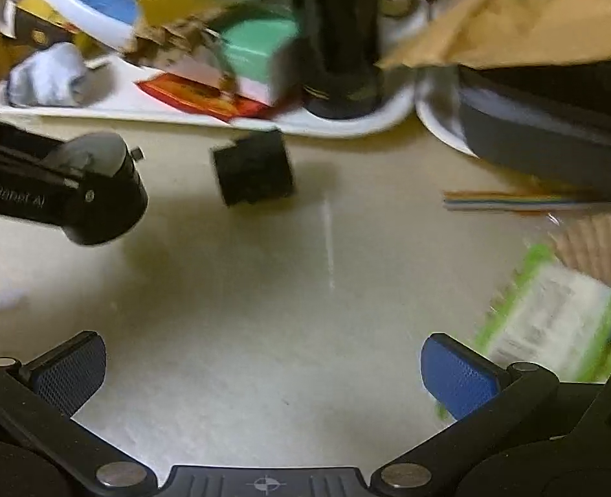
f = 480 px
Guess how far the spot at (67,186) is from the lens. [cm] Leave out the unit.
18.3

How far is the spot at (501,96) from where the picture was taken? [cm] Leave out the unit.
25.0

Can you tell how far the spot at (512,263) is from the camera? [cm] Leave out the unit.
26.7

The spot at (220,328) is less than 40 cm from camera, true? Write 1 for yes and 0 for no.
1

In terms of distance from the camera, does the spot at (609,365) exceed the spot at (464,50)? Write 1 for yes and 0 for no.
0

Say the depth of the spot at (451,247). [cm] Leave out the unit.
27.8

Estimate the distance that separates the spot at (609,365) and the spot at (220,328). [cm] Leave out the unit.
19.6

